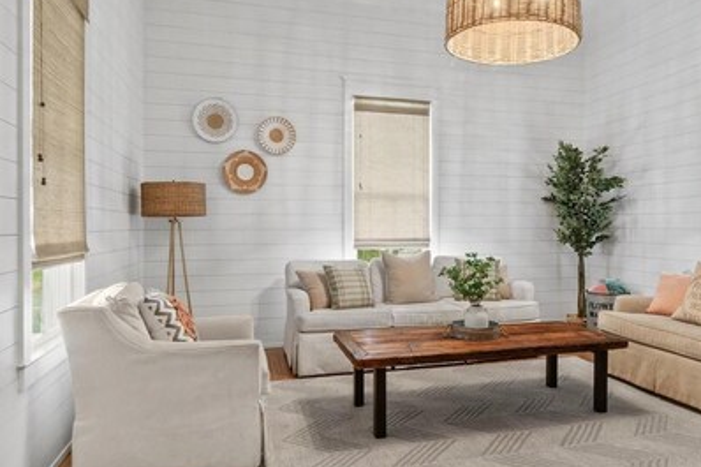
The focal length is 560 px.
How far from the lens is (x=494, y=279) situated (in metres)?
5.01

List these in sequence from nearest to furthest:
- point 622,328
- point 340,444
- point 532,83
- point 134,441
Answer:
point 134,441, point 340,444, point 622,328, point 532,83

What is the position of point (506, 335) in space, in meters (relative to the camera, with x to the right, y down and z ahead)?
(0.98, 0.64, 3.45)

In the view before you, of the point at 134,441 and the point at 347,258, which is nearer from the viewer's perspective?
the point at 134,441

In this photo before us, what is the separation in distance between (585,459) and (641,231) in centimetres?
321

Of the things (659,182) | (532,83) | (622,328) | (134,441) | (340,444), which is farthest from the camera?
(532,83)

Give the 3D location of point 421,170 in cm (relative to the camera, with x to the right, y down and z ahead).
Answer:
(73, -64, 564)

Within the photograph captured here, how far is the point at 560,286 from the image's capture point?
6013 mm

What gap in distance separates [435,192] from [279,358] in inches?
88.1

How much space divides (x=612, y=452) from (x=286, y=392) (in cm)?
210

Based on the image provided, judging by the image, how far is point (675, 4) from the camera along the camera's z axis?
4.86 m

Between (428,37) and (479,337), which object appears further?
(428,37)

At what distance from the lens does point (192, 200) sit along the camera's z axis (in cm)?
448

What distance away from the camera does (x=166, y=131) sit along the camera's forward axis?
5127 millimetres

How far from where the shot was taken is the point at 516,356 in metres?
3.12

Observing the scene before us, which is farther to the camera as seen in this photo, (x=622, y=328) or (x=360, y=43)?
(x=360, y=43)

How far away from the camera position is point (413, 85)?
5.63 metres

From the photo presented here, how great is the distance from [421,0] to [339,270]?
9.31 ft

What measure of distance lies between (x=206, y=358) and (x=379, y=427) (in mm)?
1072

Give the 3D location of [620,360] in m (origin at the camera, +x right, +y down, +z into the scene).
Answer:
(1.98, 0.93, 3.99)

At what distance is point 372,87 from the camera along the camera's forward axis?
18.1ft

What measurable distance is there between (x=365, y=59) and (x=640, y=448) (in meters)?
4.13

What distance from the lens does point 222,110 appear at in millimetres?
5196
